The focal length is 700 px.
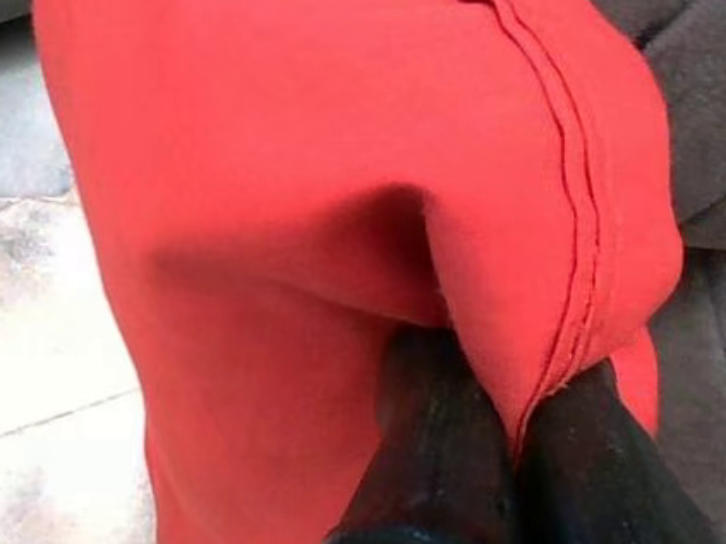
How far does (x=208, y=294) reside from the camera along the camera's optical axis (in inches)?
3.54

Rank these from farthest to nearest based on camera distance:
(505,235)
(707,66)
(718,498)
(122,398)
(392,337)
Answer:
1. (122,398)
2. (718,498)
3. (707,66)
4. (392,337)
5. (505,235)

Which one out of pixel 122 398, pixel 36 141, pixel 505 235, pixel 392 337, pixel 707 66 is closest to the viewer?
pixel 505 235

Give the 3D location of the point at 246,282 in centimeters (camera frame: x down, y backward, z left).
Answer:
(0.1, -8.4, 1.4)

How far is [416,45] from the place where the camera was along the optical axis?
2.90 inches

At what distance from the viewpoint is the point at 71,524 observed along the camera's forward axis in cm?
60.2

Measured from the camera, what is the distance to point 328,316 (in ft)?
0.287

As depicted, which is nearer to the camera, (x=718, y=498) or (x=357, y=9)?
(x=357, y=9)

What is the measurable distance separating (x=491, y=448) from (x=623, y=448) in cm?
1.2

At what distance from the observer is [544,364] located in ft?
0.216

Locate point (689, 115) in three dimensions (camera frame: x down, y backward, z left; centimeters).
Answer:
(-3.0, -13.1, -6.2)

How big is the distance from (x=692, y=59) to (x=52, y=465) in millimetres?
645

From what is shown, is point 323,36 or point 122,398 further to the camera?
point 122,398

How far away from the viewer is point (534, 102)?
6.8 cm

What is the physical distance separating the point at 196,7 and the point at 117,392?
0.624 m

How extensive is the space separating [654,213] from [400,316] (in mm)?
30

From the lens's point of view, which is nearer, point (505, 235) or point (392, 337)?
point (505, 235)

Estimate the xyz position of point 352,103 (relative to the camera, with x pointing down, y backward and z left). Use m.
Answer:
(-0.018, -0.073, 0.001)

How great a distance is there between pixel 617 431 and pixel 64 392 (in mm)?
681

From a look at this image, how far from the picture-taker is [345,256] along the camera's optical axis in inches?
2.92

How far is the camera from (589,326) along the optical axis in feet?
0.219

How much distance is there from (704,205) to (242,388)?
0.343ft

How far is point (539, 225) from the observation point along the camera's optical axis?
0.065 m
